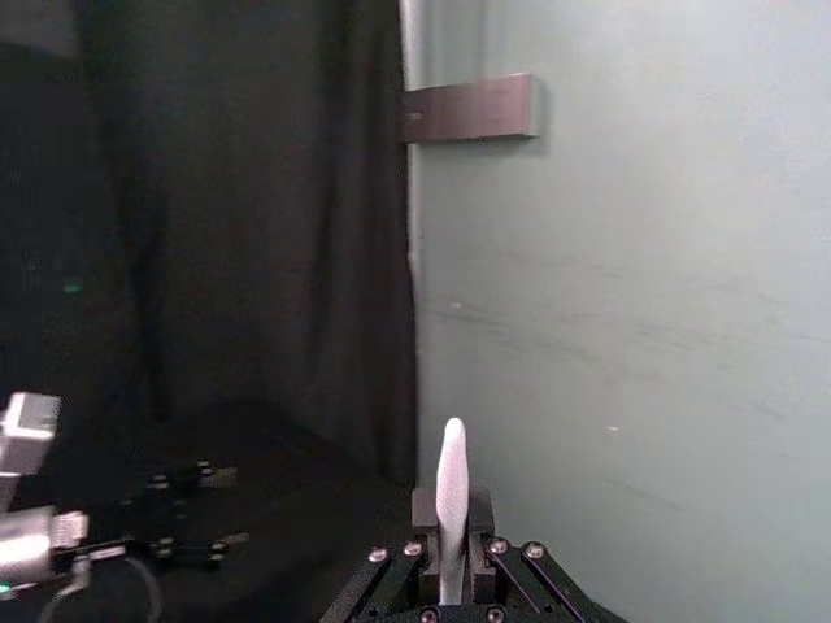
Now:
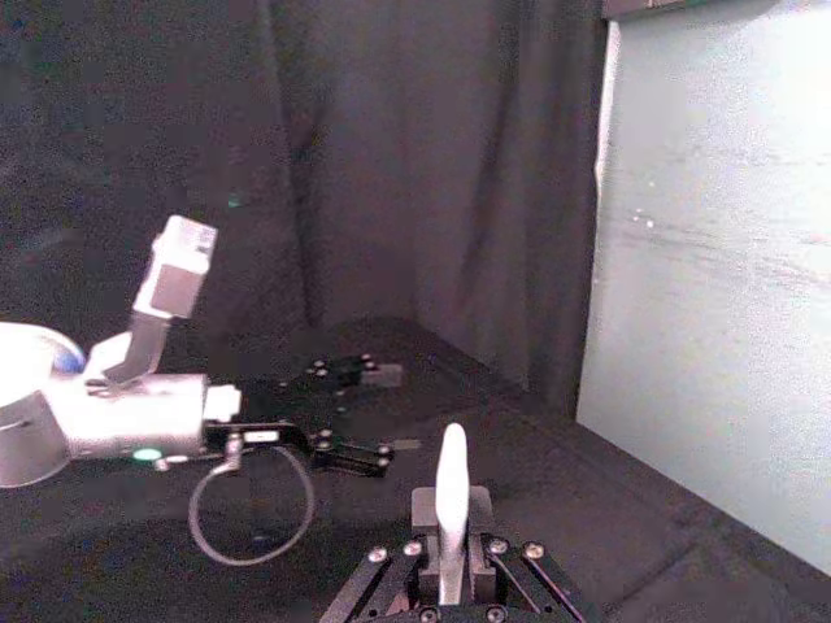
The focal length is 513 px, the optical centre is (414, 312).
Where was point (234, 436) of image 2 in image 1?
[81, 558]
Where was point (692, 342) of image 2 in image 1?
[495, 399]
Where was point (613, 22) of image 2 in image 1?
[413, 145]
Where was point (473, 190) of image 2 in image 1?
[308, 280]
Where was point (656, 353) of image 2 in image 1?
[471, 410]
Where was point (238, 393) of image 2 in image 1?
[85, 518]
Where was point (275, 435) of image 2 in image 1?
[121, 549]
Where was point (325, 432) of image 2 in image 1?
[165, 540]
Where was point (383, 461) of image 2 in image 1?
[218, 556]
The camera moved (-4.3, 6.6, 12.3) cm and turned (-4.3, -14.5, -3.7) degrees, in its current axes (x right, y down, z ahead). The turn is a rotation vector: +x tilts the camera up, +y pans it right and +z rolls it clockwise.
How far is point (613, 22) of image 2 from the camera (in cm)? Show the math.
In image 1: (413, 145)
Lens distortion: small
Without the rotation = (413, 145) rotated by (4.3, 14.5, 3.7) degrees = (561, 99)
Shift in y = 99 - 22 = 77 px
Pixels from centre = 99 - 312 = -213 px
Depth = (focal length · move down - pixels from centre · move ahead) / shift = (513 · 6.6 - (-213) · 12.3) / 77 = (3385.8 - (-2619.9)) / 77 = 6005.7 / 77 = 78.0 cm
